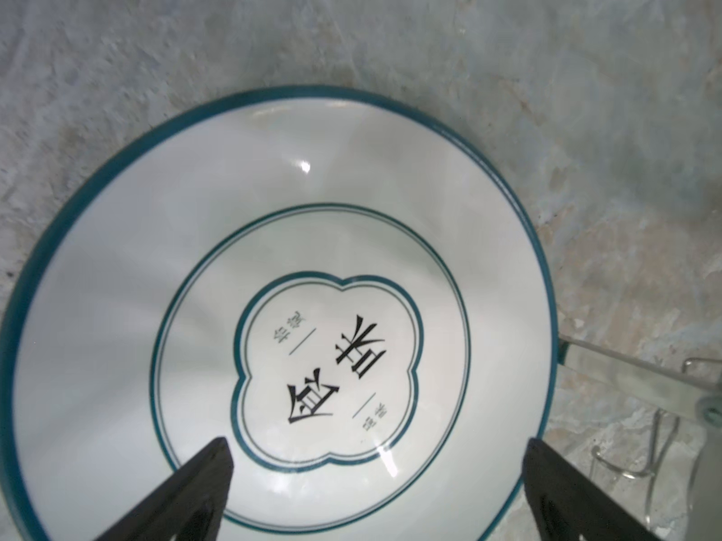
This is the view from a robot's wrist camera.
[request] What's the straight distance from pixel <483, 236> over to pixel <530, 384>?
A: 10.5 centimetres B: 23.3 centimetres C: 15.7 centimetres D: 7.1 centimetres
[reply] D: 7.1 centimetres
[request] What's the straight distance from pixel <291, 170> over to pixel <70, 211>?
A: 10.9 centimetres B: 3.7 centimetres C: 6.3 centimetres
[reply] C: 6.3 centimetres
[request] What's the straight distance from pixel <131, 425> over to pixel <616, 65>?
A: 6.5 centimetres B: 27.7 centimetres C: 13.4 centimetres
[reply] B: 27.7 centimetres
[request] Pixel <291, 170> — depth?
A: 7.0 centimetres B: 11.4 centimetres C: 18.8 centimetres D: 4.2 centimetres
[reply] B: 11.4 centimetres
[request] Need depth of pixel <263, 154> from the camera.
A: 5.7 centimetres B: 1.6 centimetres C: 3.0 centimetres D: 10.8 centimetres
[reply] D: 10.8 centimetres
